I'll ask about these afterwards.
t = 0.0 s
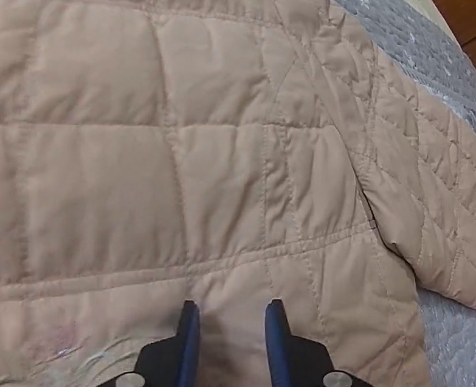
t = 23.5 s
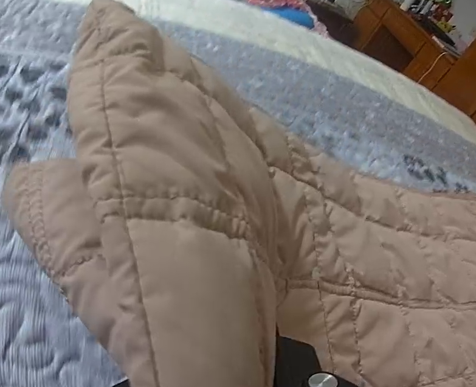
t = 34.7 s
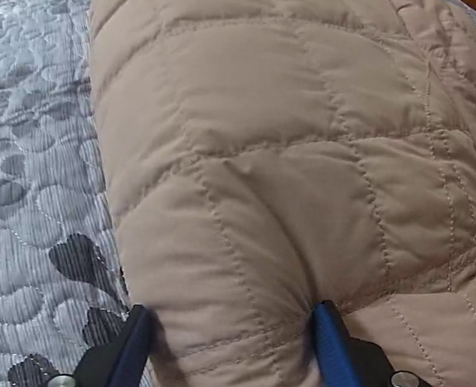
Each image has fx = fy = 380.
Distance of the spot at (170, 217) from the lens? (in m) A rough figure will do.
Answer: 0.11
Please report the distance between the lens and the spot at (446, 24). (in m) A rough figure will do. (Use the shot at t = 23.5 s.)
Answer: 2.65
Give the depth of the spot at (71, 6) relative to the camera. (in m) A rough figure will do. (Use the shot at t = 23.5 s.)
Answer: 0.41
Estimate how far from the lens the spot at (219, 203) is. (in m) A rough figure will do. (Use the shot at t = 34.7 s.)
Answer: 0.11
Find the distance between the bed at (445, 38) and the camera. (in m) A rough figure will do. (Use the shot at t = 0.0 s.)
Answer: 0.51
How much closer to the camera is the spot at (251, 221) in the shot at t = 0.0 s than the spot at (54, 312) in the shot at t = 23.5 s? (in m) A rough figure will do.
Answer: 0.05
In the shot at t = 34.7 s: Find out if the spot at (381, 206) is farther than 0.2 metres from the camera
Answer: No.
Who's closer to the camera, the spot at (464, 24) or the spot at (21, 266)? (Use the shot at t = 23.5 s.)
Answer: spot at (21, 266)
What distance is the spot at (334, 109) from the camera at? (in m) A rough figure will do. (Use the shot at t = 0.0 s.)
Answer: 0.19
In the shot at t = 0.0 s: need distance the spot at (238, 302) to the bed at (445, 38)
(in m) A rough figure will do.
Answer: 0.60
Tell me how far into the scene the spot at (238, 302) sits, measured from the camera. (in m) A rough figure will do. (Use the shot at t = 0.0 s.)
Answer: 0.12
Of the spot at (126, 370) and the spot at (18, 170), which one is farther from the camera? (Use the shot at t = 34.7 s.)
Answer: spot at (18, 170)
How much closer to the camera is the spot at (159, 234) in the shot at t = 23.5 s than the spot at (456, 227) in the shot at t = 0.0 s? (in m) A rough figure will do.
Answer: 0.15
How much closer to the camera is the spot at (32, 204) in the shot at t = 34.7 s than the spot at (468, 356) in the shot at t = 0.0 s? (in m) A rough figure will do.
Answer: 0.07
